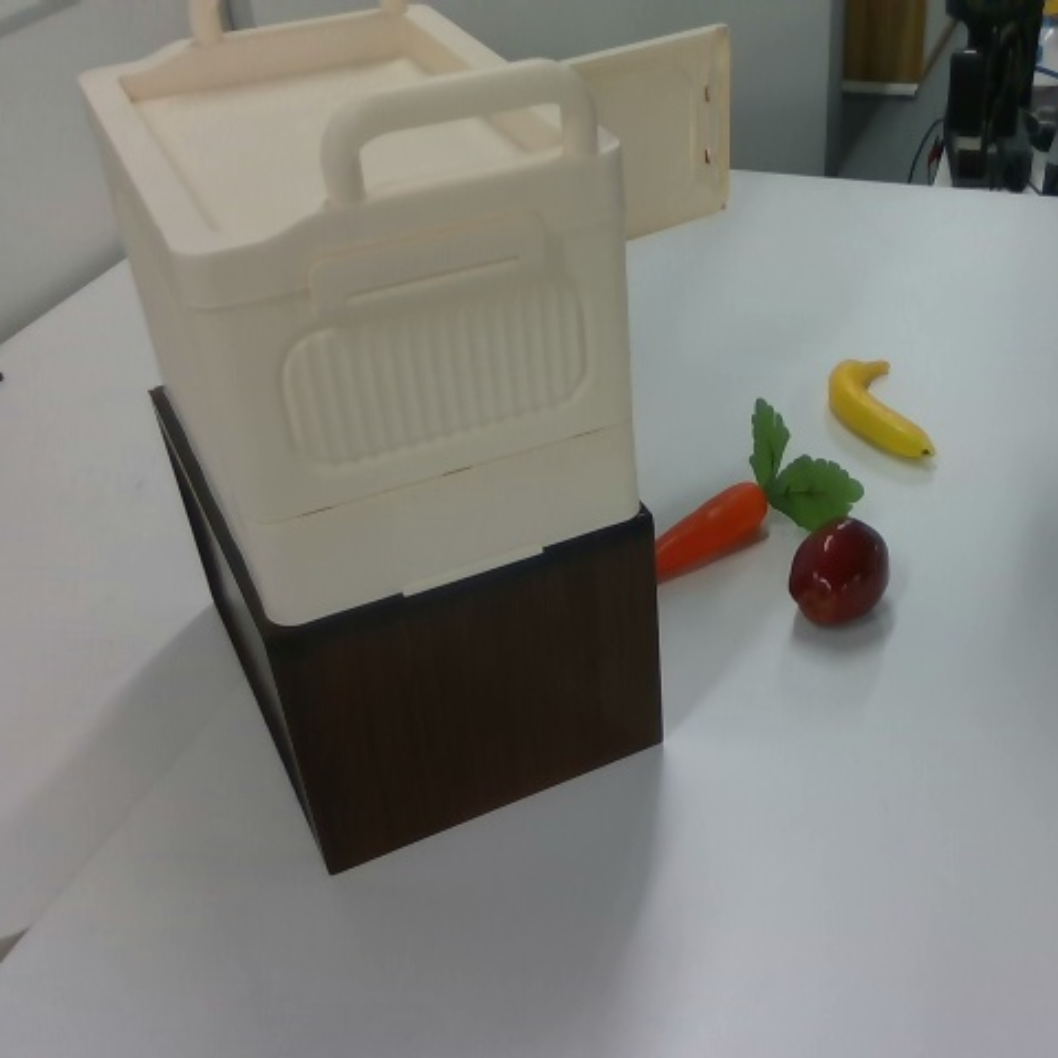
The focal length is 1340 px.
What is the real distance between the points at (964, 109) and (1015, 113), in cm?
9.8
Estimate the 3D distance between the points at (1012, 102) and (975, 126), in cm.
12.0
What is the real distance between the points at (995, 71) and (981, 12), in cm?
4.8
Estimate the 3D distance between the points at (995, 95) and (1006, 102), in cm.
9.2
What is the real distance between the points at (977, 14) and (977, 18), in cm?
0.3
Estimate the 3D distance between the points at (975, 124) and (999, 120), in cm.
12.5
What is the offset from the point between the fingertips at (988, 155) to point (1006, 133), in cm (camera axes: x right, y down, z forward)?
2.1, -2.6, 2.7
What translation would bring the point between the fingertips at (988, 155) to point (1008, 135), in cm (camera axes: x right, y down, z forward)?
2.3, -2.4, 2.7
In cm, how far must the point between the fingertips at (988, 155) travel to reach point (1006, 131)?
4.4
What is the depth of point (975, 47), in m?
1.029
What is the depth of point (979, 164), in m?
1.065
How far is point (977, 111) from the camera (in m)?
1.018
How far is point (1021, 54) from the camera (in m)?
1.061
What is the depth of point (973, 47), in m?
1.026
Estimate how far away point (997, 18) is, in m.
1.008
